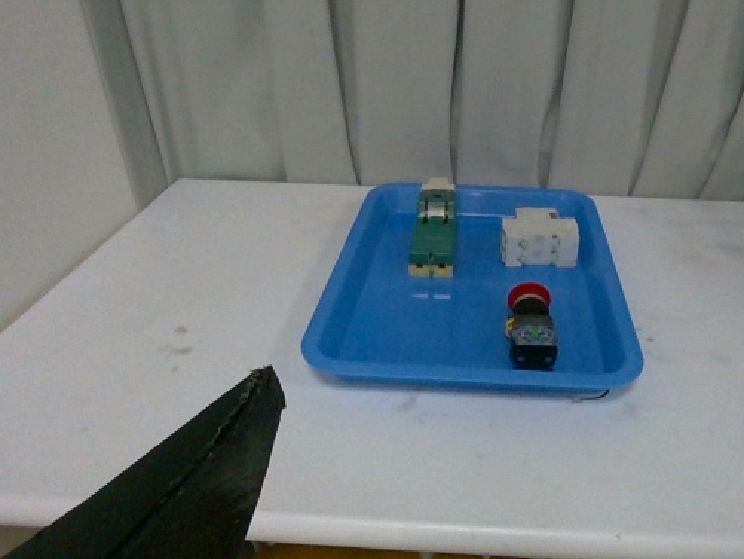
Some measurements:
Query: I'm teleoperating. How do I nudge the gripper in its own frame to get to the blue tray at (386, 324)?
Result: 0.071 meters to the left, 0.251 meters down and 0.347 meters forward
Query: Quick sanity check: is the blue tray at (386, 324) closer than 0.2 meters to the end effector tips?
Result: nope
